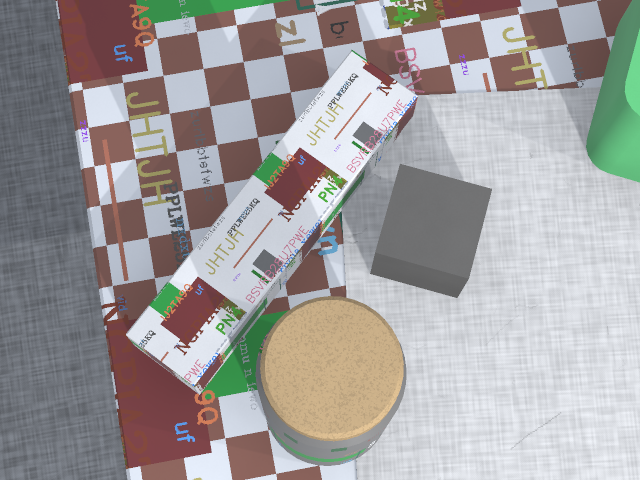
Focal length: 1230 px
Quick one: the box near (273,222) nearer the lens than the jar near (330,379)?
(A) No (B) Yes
A
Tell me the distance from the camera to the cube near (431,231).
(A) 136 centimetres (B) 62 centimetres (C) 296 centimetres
B
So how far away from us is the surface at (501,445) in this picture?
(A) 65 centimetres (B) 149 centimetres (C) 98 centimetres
A
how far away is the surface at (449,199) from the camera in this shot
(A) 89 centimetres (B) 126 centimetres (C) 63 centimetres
C
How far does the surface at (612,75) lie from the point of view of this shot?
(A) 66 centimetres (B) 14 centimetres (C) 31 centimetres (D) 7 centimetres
A
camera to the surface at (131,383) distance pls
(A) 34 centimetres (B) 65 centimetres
B
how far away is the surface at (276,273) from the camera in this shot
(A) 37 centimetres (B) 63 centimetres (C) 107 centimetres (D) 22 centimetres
B
